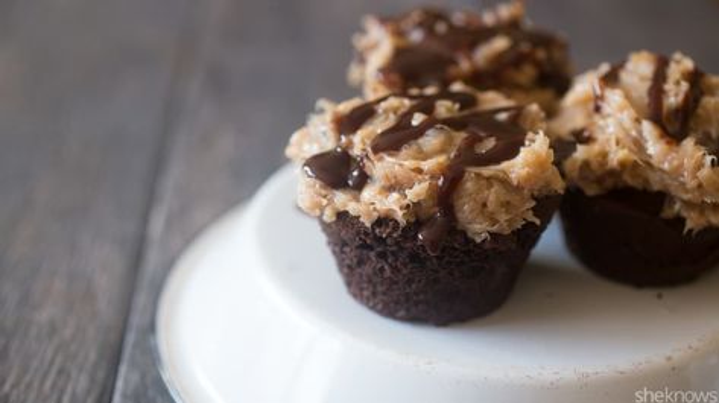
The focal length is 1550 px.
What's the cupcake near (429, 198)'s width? roughly 2.8 inches
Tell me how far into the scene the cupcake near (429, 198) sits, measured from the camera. 15.3 inches.
